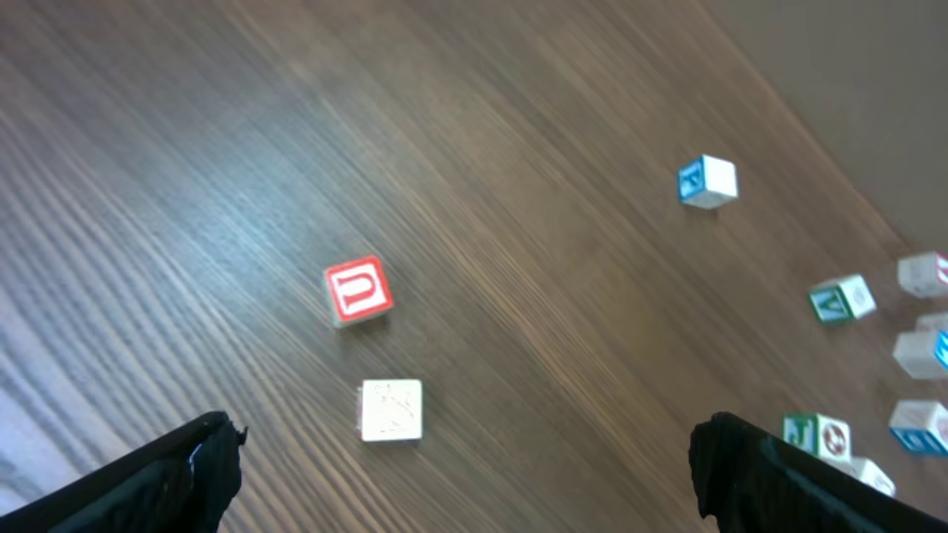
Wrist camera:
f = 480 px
<question>With pixel rows counted downward from the top edge, which has the smaller row number, the pale cube near [708, 176] or the red-faced cube near [357, 283]?</question>
<answer>The pale cube.</answer>
<question>If the red-faced cube near [357, 283] were nudged slightly to the left in the image, would the gap between it and the pale cube near [708, 176] in the photo shrink?</question>
<answer>No.</answer>
<question>If the red-faced cube near [357, 283] tows the pale cube near [708, 176] behind it, which way is the pair heading in the image, left or right?</question>
<answer>Left.</answer>
